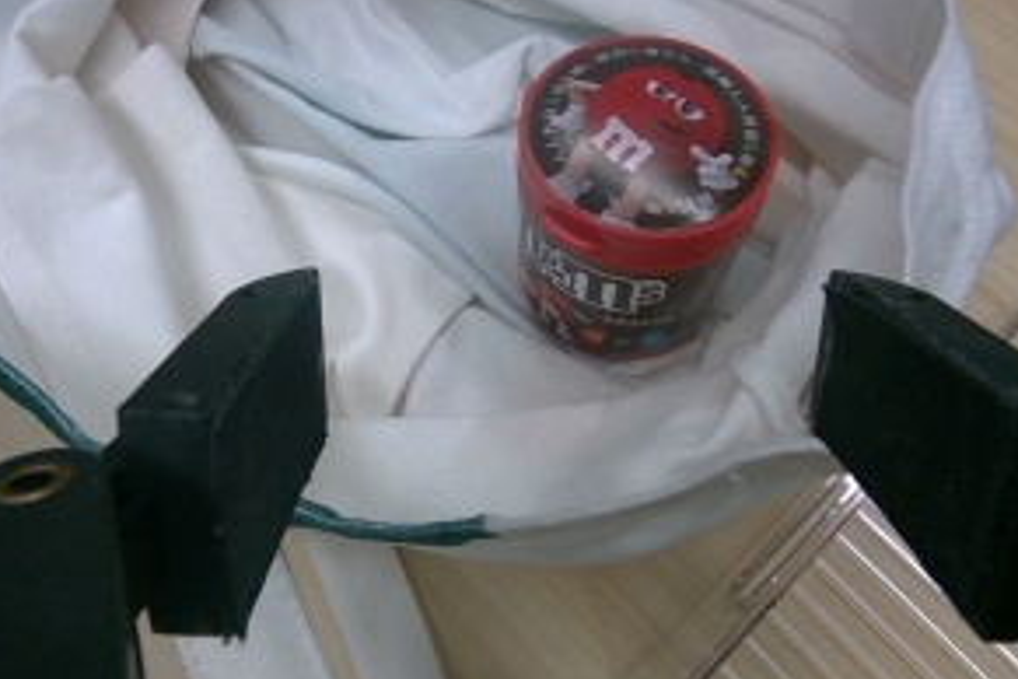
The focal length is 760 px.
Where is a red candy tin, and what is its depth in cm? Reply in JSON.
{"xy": [648, 134], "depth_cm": 18.2}
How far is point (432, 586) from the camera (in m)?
0.220
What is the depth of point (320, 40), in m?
0.279
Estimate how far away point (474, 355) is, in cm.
23.1
